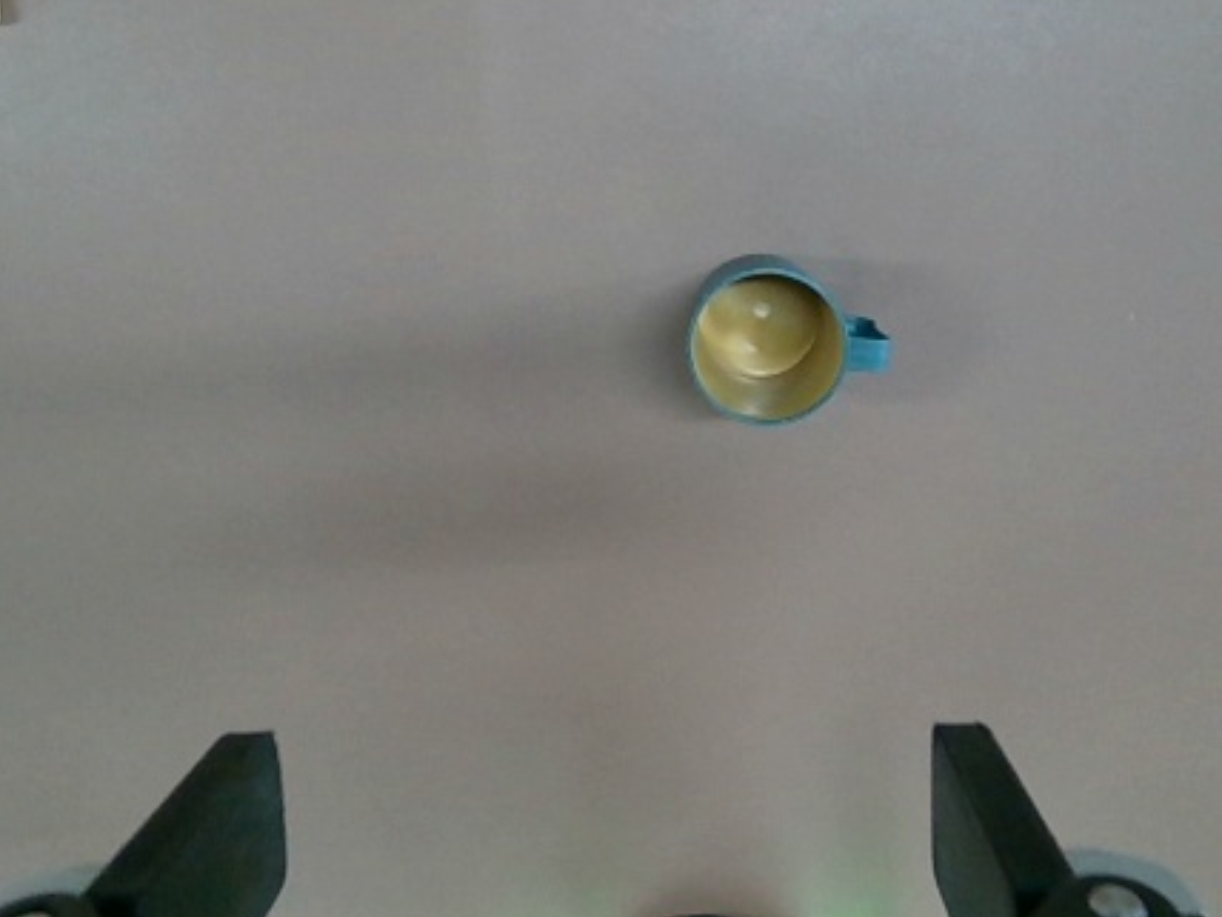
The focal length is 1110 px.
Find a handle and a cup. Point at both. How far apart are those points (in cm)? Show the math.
Handle: pixel (866, 347), depth ≈ 62.2 cm
Cup: pixel (772, 347), depth ≈ 65.5 cm
Offset in the image plane ≈ 5.0 cm
Depth offset = 65.5 - 62.2 = 3.3 cm
Straight-line distance = √(offset in the image plane² + depth offset²) = √(5.0² + 3.3²) = 6.0 cm
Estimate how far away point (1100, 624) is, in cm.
68.6
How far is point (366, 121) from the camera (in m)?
0.65
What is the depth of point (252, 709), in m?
0.72
